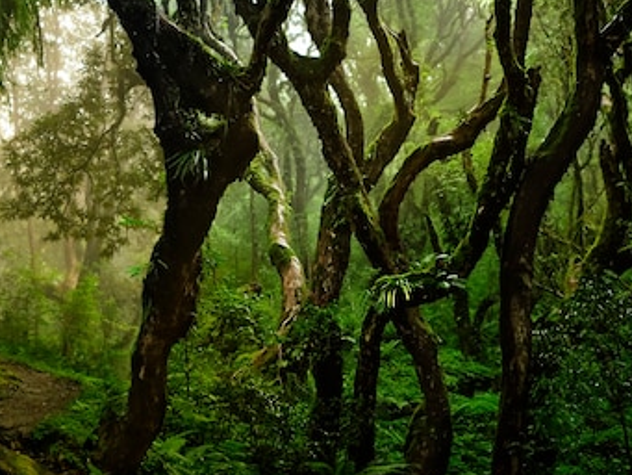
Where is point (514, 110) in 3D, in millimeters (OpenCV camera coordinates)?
(1813, -1172, 6481)

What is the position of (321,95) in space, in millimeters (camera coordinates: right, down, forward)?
(47, -1422, 6859)

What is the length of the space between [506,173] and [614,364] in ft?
6.70

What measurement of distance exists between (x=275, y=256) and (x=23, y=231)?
24.9 m

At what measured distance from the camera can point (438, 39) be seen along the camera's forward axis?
19.5m

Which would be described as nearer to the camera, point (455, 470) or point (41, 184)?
point (455, 470)

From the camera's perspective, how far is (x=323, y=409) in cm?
751

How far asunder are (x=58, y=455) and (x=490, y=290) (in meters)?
8.98

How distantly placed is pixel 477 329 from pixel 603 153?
207 inches

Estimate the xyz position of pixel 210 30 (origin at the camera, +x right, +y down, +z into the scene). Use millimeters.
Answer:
(-1066, -2077, 6773)

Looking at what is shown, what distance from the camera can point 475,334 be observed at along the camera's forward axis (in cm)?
1257

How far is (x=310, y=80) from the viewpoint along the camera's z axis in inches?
259

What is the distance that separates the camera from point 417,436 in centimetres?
720

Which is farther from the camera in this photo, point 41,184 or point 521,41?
point 41,184

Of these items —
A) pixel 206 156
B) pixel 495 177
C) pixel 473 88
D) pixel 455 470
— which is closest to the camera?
pixel 206 156

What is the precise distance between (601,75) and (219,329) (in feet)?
15.6

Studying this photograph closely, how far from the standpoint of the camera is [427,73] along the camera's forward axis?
10.9 meters

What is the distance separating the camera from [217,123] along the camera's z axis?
5415mm

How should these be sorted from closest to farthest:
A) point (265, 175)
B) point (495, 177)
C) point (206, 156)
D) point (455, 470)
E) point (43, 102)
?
point (206, 156) → point (495, 177) → point (455, 470) → point (265, 175) → point (43, 102)

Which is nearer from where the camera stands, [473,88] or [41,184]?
[41,184]

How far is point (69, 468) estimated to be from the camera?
20.3ft

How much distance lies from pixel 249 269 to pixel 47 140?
5768mm

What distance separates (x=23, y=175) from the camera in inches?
491
